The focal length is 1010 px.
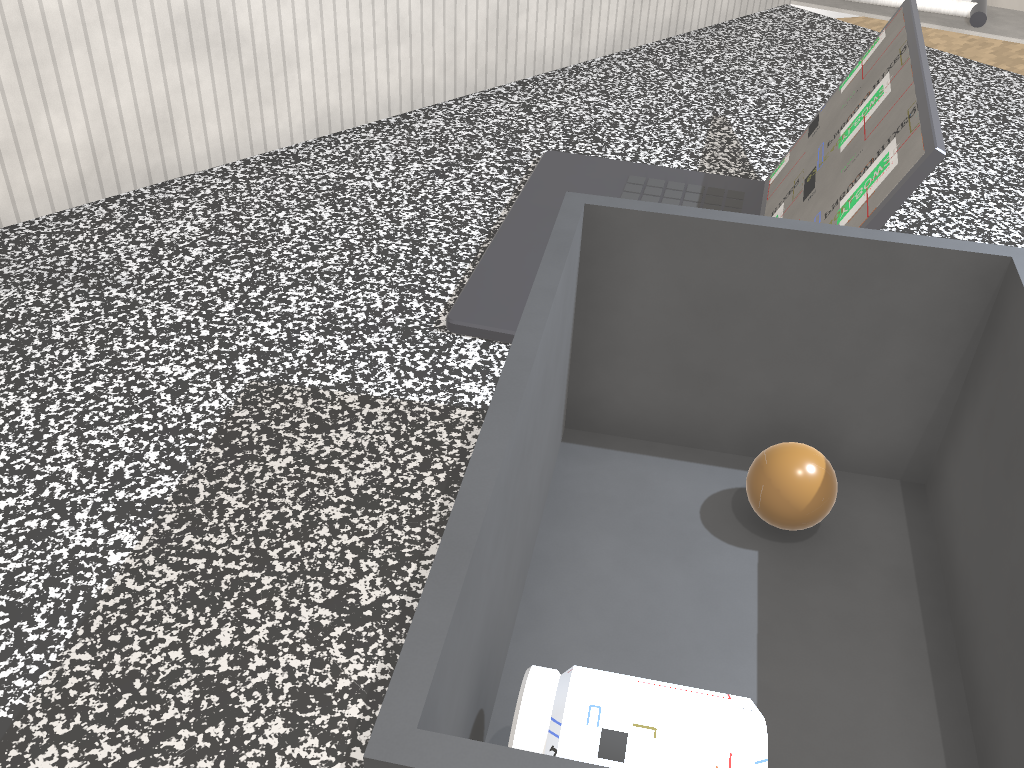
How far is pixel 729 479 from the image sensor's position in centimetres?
64.5

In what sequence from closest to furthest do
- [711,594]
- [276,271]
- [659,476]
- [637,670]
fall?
[637,670] < [711,594] < [659,476] < [276,271]

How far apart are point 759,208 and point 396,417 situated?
436mm

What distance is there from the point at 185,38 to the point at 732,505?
0.643 m

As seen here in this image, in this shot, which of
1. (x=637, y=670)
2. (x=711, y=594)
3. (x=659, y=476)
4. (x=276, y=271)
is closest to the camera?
(x=637, y=670)

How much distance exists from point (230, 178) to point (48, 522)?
1.531 feet

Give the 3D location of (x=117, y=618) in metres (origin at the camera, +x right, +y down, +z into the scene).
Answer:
(-0.212, 0.126, 0.541)

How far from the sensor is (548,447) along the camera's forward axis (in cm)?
58.5

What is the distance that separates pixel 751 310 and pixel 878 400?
0.329ft

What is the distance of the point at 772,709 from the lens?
507 millimetres

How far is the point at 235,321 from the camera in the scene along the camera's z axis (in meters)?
0.774

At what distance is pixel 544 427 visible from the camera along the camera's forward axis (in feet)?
1.787

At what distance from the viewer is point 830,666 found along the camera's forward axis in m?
0.530

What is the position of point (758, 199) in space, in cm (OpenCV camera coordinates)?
(23.2, -17.4, 94.9)

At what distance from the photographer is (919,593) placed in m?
0.573

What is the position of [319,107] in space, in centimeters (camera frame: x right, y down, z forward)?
(-19.8, -28.5, 103.8)

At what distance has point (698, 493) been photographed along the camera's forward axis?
63.3cm

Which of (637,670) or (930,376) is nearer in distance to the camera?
(637,670)

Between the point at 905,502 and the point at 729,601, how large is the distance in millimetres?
152

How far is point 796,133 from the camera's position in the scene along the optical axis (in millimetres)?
1111

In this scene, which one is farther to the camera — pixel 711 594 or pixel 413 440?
pixel 413 440

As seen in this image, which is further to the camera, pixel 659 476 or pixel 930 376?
pixel 659 476

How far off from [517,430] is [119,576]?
0.274 m
